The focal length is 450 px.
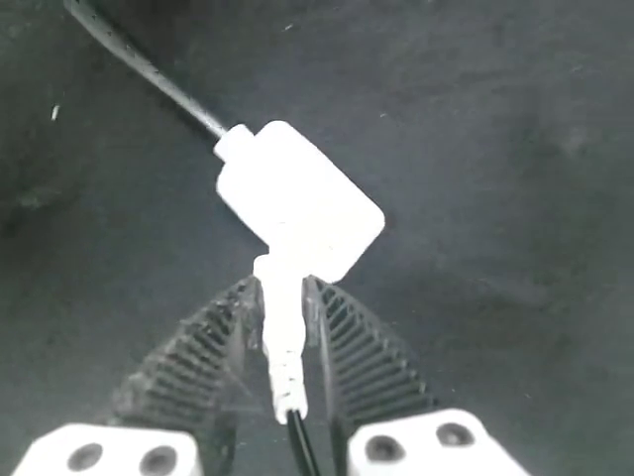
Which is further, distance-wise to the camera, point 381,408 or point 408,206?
point 408,206

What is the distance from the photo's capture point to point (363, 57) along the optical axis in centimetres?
15.1

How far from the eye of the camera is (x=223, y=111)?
150 mm

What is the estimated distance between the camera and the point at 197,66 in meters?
0.146

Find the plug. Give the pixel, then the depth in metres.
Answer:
[281,347], 0.123 metres

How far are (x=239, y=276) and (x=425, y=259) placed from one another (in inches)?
2.70

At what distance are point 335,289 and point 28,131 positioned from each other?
11.1 cm

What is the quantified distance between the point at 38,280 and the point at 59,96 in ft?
0.203

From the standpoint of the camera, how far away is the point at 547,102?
6.32 inches

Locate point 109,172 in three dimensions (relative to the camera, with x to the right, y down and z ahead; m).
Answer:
(-0.067, -0.019, 0.150)

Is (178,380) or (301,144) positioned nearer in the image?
(178,380)

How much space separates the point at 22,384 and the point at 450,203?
0.546 feet

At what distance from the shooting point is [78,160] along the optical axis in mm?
148

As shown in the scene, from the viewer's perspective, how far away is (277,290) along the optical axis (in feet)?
0.414

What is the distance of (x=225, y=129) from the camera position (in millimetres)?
150

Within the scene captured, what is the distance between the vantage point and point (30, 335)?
0.517 feet

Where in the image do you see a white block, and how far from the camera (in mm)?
(296,203), 143 mm

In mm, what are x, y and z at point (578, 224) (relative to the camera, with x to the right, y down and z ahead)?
(101, -2, 171)

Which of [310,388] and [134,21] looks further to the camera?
[310,388]
